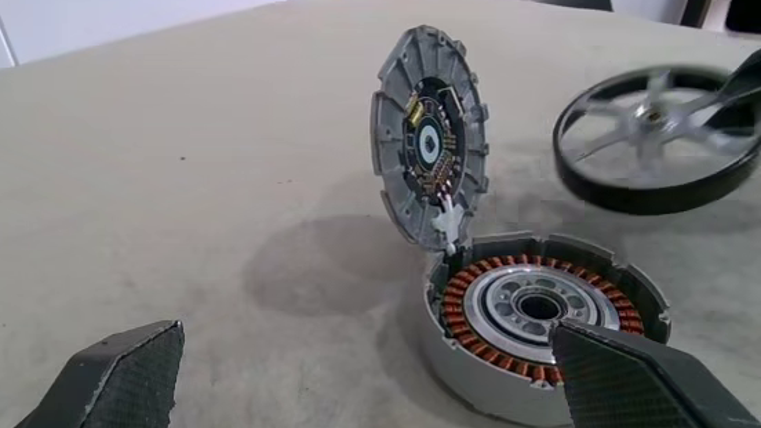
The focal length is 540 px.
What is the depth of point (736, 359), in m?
0.212
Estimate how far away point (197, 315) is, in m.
0.249
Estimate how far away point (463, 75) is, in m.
0.236
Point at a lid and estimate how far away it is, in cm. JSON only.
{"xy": [428, 112], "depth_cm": 22.2}
